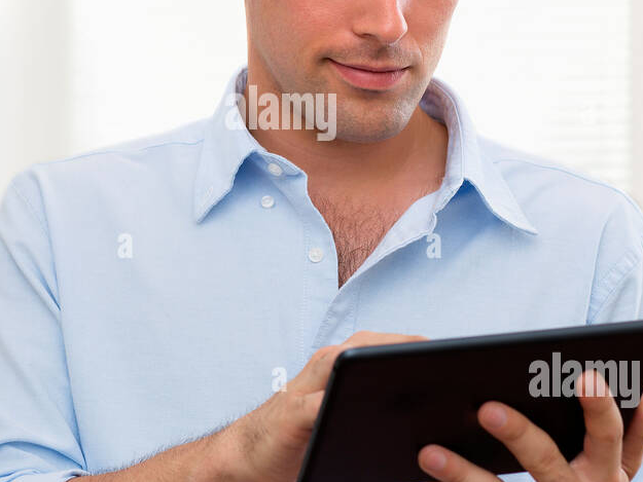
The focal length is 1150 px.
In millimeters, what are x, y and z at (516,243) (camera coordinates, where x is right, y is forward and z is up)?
(197, 1172, -2)

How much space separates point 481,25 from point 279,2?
55.0 inches

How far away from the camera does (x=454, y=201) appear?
1.18 metres

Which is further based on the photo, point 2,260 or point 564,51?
point 564,51

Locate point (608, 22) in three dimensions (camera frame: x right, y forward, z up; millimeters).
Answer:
(602, 2405, 460)

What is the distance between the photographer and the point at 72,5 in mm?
2823

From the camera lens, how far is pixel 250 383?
3.70 ft

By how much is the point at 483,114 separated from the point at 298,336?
1.46 metres

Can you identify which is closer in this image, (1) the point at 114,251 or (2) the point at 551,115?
(1) the point at 114,251

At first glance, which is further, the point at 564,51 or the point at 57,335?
the point at 564,51

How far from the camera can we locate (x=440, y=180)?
124 centimetres

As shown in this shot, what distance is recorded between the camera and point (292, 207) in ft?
3.89

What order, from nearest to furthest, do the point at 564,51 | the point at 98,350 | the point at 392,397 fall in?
the point at 392,397
the point at 98,350
the point at 564,51

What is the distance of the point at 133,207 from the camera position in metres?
1.20

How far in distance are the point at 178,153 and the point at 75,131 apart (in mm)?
1680

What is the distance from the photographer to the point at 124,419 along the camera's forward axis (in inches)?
44.3

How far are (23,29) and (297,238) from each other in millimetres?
1827

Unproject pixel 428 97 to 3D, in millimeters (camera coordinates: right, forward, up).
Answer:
(122, 1307, 164)

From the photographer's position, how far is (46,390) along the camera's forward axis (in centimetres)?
111

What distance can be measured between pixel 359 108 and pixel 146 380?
0.34 meters

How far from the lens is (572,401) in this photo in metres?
0.85

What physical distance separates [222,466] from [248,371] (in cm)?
24

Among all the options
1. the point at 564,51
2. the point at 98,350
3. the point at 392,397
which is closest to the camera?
the point at 392,397
